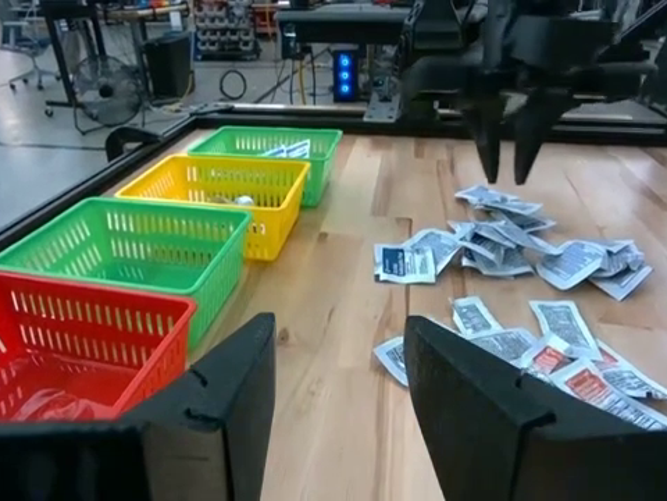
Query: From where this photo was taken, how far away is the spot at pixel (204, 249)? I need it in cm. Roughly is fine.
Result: 37
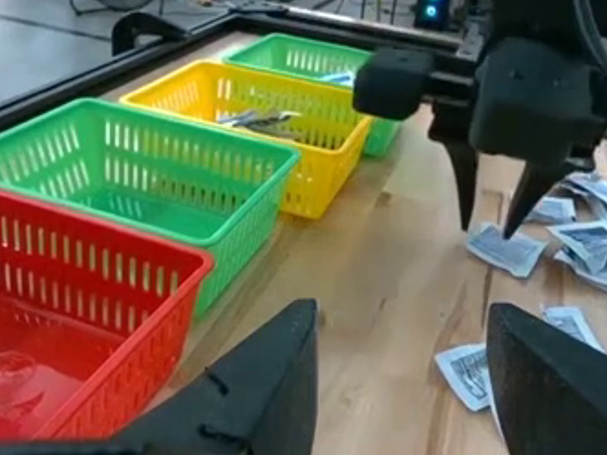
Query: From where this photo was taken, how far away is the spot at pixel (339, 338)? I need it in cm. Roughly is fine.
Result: 30
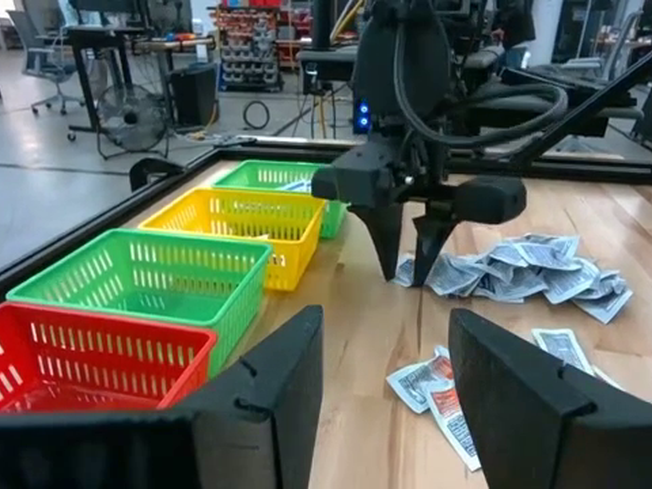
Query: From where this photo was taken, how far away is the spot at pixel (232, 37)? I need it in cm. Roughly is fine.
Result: 433
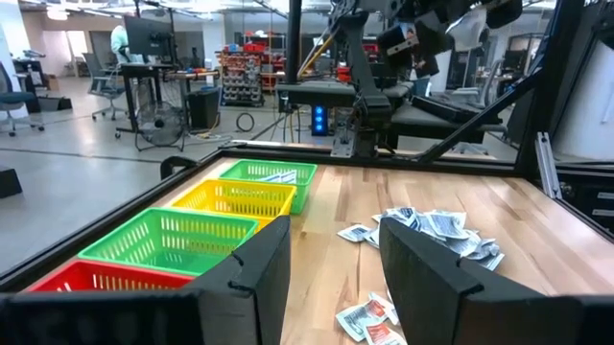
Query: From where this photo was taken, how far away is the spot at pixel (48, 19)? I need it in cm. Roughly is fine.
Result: 458
